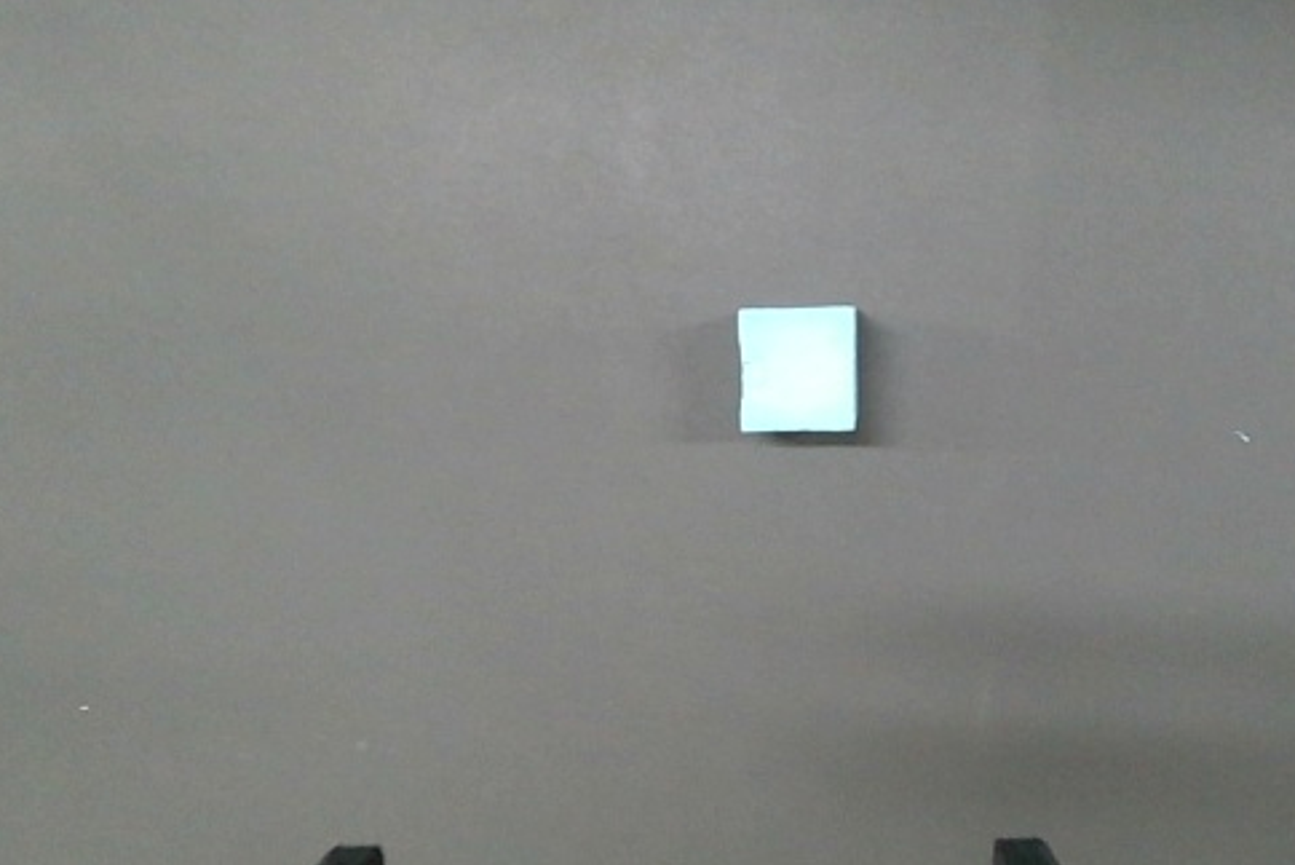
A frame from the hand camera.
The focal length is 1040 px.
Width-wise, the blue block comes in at 2 in.
